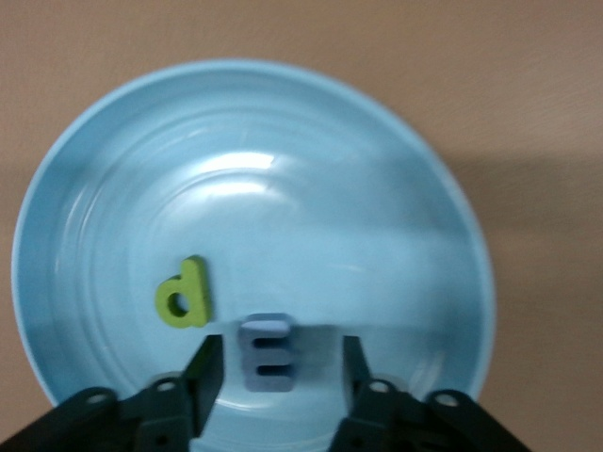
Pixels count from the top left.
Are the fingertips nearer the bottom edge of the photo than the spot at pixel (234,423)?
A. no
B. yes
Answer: A. no
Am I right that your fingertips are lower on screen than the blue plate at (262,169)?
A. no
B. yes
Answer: B. yes
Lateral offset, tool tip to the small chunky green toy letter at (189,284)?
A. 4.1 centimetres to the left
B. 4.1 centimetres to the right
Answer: A. 4.1 centimetres to the left
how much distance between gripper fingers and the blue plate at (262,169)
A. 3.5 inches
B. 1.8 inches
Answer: A. 3.5 inches
